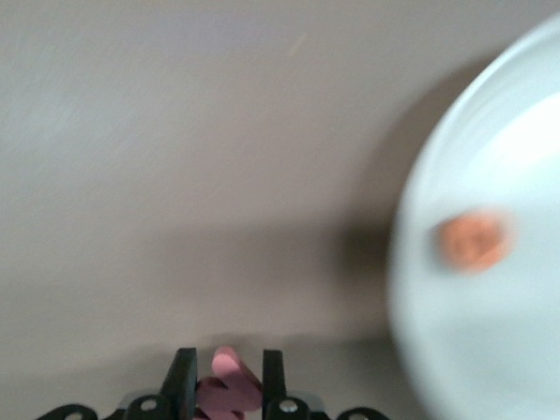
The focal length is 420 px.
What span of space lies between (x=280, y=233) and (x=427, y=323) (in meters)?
0.077

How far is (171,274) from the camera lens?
0.584 ft

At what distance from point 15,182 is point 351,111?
0.146 m

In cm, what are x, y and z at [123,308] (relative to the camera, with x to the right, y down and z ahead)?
(-6.8, 4.3, 17.6)

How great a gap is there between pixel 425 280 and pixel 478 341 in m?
0.040

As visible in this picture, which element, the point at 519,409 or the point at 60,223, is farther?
the point at 519,409

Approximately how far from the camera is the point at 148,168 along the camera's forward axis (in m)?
0.174

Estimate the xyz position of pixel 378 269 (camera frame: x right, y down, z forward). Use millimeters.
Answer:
(44, 27, 188)

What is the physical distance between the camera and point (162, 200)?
176 mm

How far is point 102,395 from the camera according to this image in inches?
6.99

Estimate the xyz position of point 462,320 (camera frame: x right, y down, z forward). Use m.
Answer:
(0.082, 0.050, 0.189)

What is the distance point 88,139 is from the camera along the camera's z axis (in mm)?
170

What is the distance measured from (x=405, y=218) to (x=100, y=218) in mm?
131

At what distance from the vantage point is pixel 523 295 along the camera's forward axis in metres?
0.192

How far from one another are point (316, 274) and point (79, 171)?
0.111m

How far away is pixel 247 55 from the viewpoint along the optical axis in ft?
0.577

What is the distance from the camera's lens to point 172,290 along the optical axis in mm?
179

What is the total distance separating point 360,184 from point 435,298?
0.060 meters

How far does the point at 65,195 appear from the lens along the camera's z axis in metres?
0.171
